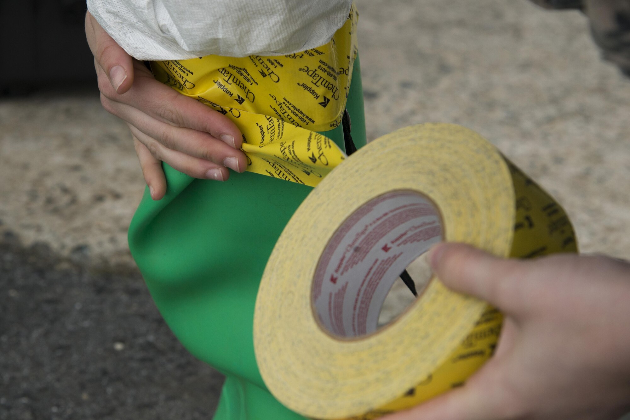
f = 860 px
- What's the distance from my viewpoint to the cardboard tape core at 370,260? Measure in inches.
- About 16.2 inches.
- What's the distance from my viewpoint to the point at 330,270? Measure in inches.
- About 15.4 inches.
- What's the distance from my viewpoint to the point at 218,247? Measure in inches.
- About 17.7 inches.
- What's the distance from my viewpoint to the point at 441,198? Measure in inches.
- About 13.8 inches.
